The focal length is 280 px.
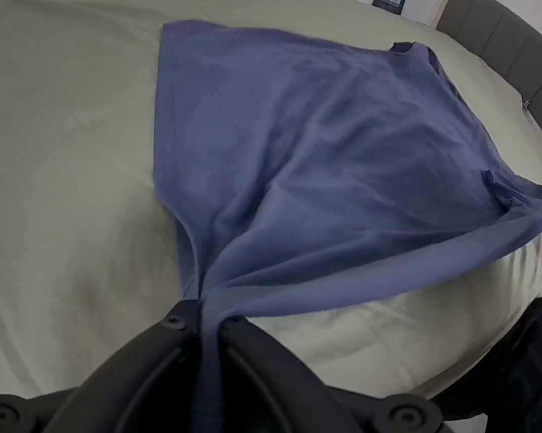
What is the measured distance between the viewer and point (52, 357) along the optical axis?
5.34 inches

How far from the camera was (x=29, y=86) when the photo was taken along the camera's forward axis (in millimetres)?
225

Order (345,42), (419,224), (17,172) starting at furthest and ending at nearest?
(345,42), (419,224), (17,172)

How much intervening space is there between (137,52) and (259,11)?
31.8cm

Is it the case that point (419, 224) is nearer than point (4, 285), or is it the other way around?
point (4, 285)

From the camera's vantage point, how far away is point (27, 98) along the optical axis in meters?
0.217

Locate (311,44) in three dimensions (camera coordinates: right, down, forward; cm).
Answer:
(8.4, -29.0, 42.8)

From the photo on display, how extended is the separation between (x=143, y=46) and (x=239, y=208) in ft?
0.924

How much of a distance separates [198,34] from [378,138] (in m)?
0.297

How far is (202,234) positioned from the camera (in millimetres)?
210

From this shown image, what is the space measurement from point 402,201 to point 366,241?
0.081 meters

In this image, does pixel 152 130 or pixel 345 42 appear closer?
pixel 152 130

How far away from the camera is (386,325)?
224 millimetres

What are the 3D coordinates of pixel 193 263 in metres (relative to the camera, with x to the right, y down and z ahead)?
(-0.054, 0.035, 0.197)

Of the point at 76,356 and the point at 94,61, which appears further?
the point at 94,61

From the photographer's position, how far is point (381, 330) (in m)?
0.221

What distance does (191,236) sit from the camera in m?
0.204

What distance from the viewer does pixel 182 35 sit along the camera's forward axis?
343 mm

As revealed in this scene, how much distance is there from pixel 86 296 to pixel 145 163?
126 millimetres

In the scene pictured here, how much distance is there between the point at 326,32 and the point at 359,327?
550 mm

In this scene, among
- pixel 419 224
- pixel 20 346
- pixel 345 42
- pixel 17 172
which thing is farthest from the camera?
pixel 345 42

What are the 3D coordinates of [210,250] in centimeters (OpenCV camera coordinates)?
(-4.4, 2.5, 20.6)

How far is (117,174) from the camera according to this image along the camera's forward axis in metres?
0.214
